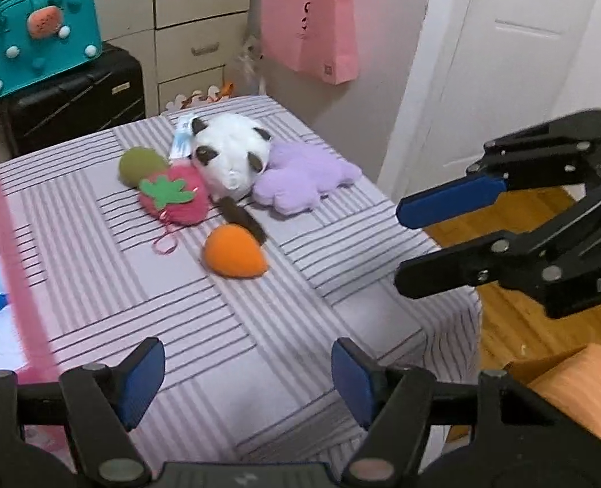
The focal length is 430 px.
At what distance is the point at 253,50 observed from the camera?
1287 millimetres

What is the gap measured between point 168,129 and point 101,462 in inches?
18.96

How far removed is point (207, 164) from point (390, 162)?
85.1 cm

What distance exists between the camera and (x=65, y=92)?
0.798 meters

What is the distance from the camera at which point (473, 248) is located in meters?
0.154

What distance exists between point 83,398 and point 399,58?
3.328ft

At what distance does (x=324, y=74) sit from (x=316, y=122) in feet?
0.766

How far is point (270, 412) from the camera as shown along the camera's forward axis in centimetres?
27.8

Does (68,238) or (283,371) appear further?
(68,238)

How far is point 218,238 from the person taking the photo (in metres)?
0.337

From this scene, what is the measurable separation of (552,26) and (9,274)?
1554mm

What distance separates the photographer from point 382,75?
99.3 cm

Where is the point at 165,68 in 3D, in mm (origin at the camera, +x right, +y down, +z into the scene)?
(-407, -548, 1204)

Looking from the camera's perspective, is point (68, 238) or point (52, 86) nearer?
point (68, 238)

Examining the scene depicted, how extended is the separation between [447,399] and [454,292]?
30.9cm

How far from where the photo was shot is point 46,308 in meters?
0.297

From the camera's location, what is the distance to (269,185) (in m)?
0.395

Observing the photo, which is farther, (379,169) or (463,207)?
(379,169)

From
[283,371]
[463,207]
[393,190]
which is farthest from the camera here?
[393,190]

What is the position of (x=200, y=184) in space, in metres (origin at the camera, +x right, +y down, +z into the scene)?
(-0.090, -0.054, 0.377)

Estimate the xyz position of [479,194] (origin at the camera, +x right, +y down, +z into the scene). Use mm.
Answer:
(87, -24, 194)

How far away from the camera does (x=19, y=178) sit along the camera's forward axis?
1.282 feet

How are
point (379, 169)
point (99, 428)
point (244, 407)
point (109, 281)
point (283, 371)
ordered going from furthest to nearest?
point (379, 169), point (109, 281), point (283, 371), point (244, 407), point (99, 428)
